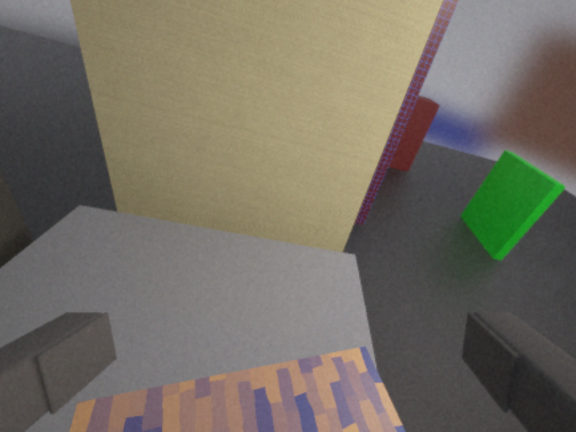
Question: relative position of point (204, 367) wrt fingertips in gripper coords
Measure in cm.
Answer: 14.5 centimetres to the left, 19.8 centimetres down and 24.2 centimetres forward to get there.

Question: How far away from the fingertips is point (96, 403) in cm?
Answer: approx 36.0 centimetres

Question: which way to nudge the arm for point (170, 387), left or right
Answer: Left.

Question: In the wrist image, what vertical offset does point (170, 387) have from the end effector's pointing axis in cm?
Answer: Approximately 20.3 centimetres down.

